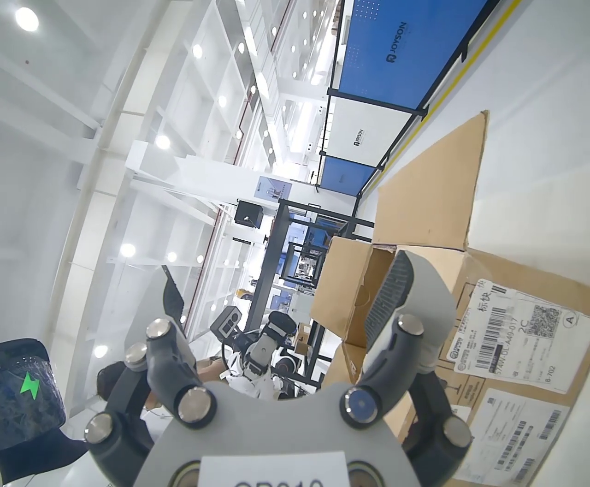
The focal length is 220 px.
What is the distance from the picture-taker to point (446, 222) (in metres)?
0.210

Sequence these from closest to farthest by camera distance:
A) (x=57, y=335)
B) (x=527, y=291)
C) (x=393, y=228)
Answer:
(x=527, y=291), (x=393, y=228), (x=57, y=335)

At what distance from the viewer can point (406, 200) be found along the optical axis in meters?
0.313

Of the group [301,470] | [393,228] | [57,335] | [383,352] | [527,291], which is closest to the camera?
[301,470]

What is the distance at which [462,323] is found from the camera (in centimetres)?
18.9

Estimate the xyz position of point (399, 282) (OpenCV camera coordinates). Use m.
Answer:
(0.040, 0.016, 0.083)

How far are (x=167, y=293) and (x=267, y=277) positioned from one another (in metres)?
1.025

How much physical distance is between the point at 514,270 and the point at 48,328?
498.7cm

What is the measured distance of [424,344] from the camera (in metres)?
0.073

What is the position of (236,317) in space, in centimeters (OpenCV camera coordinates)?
(-12.1, 16.7, 48.0)

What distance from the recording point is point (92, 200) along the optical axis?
3411 mm

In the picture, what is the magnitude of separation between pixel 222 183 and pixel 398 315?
4.500m

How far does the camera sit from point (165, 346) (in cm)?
7.1

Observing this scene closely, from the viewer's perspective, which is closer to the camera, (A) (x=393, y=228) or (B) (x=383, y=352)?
(B) (x=383, y=352)

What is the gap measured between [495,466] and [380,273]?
0.316m

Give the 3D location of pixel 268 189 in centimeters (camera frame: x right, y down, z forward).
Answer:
(-43.2, -91.5, 409.1)

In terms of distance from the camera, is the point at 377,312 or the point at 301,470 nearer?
the point at 301,470

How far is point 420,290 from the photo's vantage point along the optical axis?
76 mm

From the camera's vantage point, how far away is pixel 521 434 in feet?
0.614

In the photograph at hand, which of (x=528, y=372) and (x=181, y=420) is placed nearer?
(x=181, y=420)

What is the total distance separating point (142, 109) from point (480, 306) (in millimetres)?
4758

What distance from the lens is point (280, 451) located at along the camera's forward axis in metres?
0.048

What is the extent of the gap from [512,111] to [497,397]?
165.7cm
